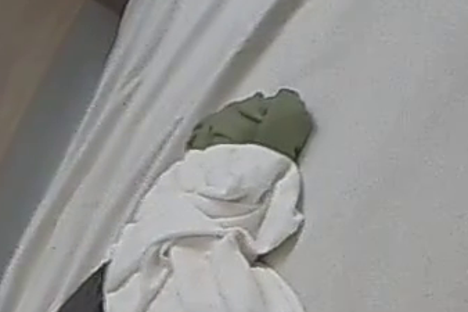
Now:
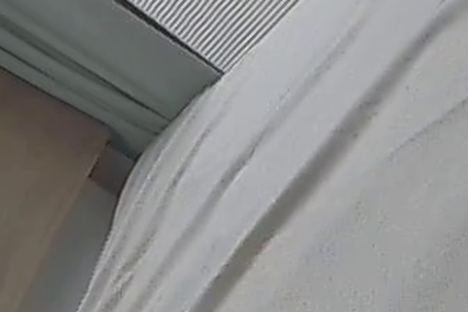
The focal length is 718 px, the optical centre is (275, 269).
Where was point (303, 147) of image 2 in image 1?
out of view
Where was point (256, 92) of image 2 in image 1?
out of view
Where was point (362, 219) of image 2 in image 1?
out of view
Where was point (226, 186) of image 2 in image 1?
out of view
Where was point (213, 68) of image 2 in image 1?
out of view
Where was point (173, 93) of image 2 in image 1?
out of view
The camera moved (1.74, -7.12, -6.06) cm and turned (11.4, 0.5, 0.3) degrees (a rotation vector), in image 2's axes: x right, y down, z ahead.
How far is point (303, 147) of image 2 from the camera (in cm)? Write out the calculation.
Same point in image 1: out of view, so can't triangulate
Depth ≈ 75.4 cm
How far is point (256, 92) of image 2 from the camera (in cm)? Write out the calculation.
Same point in image 1: out of view, so can't triangulate
Depth ≈ 105.5 cm
